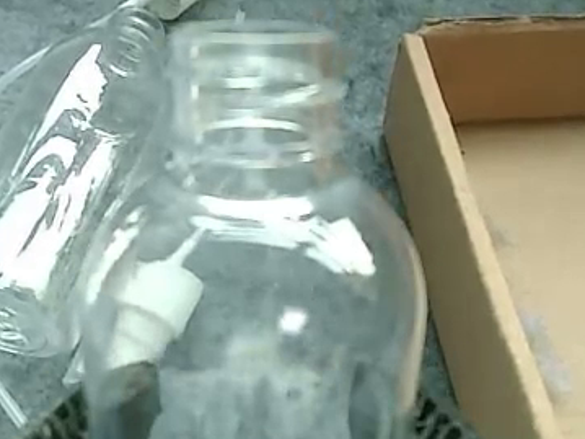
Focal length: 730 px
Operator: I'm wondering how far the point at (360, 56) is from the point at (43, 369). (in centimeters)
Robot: approximately 15.5 centimetres
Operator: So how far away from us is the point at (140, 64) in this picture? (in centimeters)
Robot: approximately 25.5 centimetres
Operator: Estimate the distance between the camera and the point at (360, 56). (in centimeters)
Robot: approximately 27.0 centimetres
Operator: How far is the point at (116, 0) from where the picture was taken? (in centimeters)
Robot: approximately 27.5 centimetres
